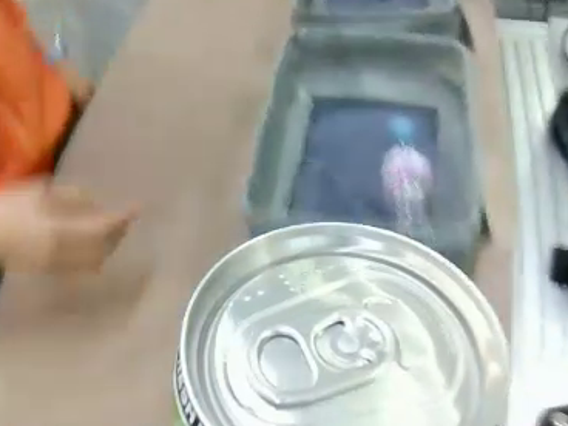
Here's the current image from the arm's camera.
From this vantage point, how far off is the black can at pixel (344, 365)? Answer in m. 0.104 meters.
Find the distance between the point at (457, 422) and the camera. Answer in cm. 9.4 centimeters.
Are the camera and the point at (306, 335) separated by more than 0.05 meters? Yes.
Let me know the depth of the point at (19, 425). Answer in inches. 20.7 inches.
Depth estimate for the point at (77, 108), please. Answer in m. 0.808 meters.
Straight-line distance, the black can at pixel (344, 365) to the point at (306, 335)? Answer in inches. 0.4 inches.
